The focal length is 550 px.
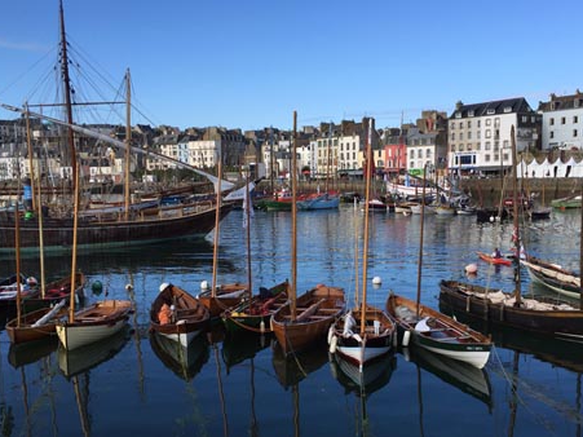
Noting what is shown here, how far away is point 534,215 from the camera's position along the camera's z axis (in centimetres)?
6815

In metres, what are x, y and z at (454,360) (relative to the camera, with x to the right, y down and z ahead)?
(5.97, 5.19, 19.79)

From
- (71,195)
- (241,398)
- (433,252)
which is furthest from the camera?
(71,195)

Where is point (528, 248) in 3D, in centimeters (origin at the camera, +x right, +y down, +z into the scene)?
(1978, 255, 4492)

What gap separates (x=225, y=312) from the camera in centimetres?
2371

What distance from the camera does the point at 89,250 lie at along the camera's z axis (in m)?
50.2

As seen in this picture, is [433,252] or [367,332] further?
[433,252]

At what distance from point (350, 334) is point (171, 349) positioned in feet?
24.6

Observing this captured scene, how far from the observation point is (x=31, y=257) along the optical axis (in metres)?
47.3

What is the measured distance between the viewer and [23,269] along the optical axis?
41.3 meters

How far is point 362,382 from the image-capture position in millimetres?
18453

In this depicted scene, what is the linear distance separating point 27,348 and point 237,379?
9.53 meters

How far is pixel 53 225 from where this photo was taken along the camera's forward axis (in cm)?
4897

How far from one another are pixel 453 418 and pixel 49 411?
1221 centimetres

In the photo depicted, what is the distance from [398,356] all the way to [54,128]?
57.3 m

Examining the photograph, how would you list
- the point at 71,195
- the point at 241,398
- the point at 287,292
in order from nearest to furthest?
1. the point at 241,398
2. the point at 287,292
3. the point at 71,195

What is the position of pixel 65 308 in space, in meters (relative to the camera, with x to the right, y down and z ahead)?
(-10.51, 4.18, 25.80)

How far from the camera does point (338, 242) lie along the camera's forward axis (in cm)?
5330

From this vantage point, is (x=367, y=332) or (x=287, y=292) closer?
(x=367, y=332)

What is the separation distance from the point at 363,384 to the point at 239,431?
4.87 meters

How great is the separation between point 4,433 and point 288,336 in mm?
9421

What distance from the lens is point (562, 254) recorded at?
139 ft

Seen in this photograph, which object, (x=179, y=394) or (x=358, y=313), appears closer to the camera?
(x=179, y=394)
